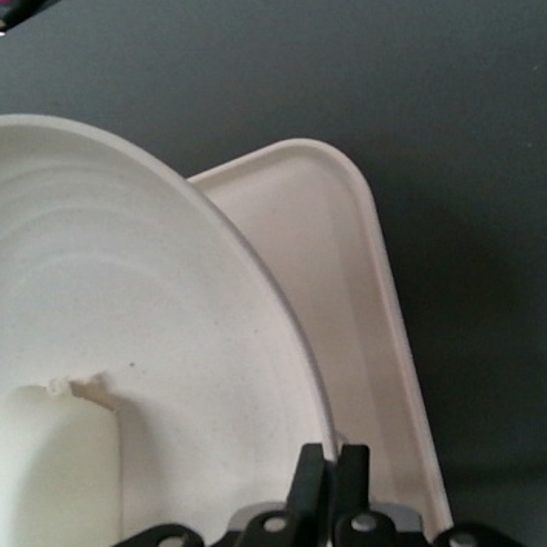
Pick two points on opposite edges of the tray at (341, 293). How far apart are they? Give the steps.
Physical span ~ 15.4 cm
Opposite edges: (260, 149), (440, 469)
Apparent span = sqrt((440 - 260)**2 + (469 - 149)**2) = 367 px
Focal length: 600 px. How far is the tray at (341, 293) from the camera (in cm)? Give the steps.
Distance from the camera = focal length * physical span / apparent span = 600 * 15.4 / 367 = 25.2 cm
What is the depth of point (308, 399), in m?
0.171
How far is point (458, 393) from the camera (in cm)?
23.7
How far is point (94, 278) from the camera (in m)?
0.200
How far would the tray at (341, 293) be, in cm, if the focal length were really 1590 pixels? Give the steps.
Distance from the camera = focal length * physical span / apparent span = 1590 * 15.4 / 367 = 66.7 cm
